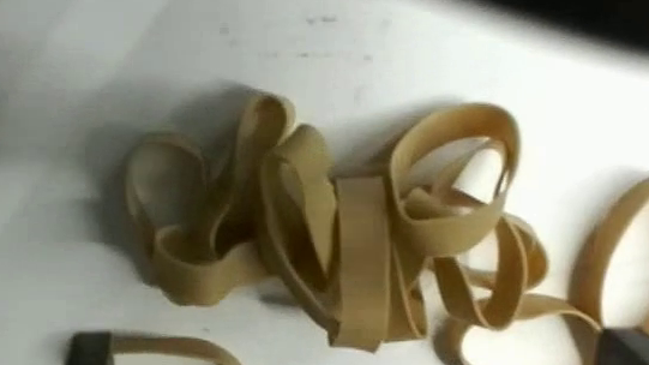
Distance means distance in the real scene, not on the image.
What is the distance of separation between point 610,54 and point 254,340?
0.139 metres

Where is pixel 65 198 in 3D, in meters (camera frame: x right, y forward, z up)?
(-0.082, 0.271, -0.005)

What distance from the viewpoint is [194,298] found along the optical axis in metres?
0.266

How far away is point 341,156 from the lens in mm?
277

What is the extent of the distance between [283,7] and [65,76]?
67 mm

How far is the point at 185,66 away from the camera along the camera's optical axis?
26.4 cm

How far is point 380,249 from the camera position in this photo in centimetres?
25.5

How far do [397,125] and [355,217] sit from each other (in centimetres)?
3.6

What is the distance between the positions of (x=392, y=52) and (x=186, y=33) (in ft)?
0.200

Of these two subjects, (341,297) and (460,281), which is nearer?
(341,297)

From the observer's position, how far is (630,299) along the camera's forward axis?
0.978ft

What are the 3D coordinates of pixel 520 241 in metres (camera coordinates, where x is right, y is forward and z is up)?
(0.059, 0.282, -0.019)

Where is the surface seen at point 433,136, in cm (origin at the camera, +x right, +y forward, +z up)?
(3.2, 27.1, 1.3)

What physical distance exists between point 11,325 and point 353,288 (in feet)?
0.380

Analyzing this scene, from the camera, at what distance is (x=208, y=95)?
268mm

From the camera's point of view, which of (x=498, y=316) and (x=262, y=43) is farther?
(x=498, y=316)

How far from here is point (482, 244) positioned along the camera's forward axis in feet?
0.947

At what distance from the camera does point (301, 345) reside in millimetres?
296

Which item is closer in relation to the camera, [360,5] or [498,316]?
[360,5]

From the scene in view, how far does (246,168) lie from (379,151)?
42 millimetres

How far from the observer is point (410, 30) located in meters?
0.269
